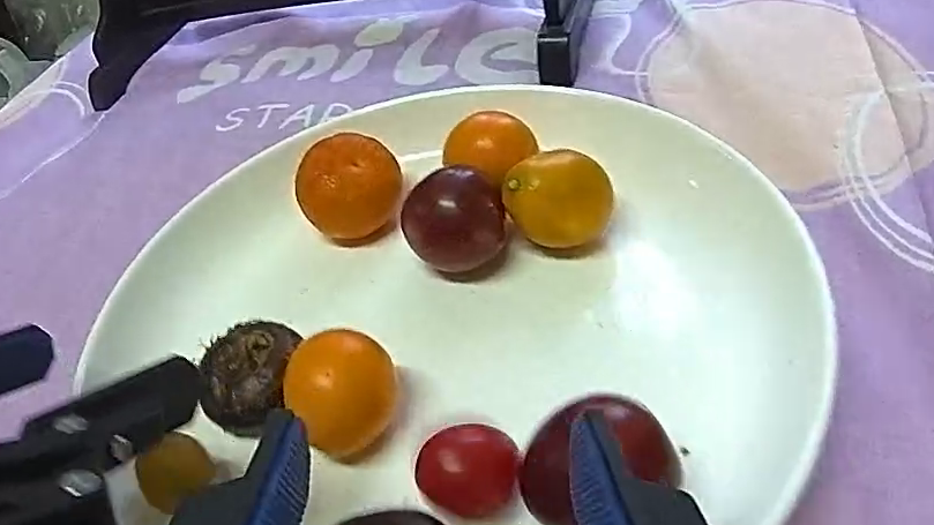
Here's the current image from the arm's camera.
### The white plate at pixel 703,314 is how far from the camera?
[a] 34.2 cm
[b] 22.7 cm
[b] 22.7 cm

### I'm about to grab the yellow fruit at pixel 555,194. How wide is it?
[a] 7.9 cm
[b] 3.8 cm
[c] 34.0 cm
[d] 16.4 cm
[b] 3.8 cm

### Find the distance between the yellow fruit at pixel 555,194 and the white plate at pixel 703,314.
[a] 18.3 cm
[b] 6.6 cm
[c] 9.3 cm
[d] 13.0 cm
[b] 6.6 cm

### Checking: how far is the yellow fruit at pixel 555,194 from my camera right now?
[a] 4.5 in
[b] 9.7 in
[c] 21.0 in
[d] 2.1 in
[b] 9.7 in

